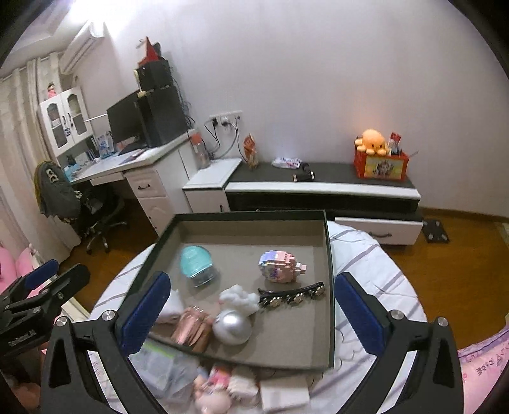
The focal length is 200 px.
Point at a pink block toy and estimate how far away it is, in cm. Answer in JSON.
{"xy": [280, 266], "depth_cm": 24.5}
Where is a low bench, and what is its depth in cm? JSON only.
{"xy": [321, 188], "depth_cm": 98.4}
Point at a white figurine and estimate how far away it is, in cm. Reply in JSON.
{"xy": [239, 298], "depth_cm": 21.4}
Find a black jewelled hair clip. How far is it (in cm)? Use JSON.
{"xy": [291, 296], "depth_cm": 24.3}
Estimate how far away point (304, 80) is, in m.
0.926
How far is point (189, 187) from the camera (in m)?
1.214
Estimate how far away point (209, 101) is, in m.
1.163
